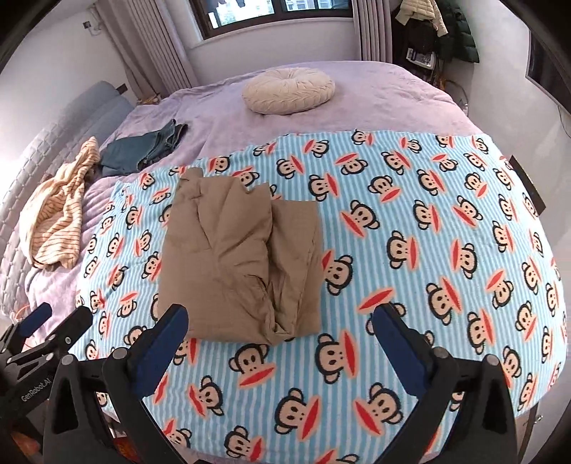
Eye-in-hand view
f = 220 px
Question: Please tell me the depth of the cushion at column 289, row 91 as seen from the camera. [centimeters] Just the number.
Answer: 63.8

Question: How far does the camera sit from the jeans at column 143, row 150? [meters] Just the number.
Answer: 0.796

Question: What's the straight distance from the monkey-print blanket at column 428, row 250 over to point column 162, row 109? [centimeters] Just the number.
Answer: 153.7

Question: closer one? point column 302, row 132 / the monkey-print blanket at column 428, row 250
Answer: monkey-print blanket at column 428, row 250

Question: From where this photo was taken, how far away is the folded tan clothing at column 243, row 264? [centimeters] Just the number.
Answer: 32.1

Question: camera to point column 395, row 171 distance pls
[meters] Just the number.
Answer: 0.483

